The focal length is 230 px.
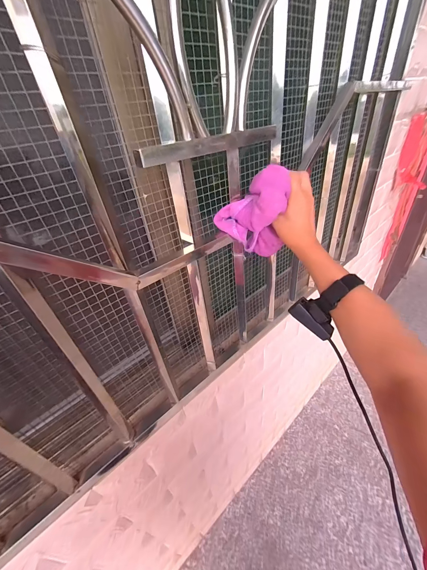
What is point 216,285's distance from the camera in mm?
489

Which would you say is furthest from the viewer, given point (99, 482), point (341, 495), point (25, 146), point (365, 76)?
point (341, 495)

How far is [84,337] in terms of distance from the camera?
33.3 cm

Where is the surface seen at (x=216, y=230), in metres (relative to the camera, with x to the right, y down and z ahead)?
(0.006, -0.099, 0.423)

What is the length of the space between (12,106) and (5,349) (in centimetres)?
25.4

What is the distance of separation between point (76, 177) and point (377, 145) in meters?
0.894

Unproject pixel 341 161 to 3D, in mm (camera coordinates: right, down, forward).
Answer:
(355, -342, 639)

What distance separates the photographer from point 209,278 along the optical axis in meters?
0.463

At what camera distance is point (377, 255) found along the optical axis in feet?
4.061

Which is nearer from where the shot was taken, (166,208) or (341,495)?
(166,208)

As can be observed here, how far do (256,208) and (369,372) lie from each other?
0.268 metres

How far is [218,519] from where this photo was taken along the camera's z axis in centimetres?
108.5

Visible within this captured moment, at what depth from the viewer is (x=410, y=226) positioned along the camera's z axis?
176.7cm

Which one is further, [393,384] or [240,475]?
[240,475]

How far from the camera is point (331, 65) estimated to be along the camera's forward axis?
465 millimetres

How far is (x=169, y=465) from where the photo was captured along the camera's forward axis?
1.930ft

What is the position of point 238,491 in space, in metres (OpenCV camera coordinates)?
(0.123, 1.024, 1.145)

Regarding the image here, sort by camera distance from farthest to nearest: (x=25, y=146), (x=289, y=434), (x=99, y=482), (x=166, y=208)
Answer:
(x=289, y=434)
(x=99, y=482)
(x=166, y=208)
(x=25, y=146)

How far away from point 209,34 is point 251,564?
1660 mm

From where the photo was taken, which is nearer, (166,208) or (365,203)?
(166,208)

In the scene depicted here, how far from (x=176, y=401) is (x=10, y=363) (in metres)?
0.323

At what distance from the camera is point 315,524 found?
1044 mm

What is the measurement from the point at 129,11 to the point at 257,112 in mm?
240
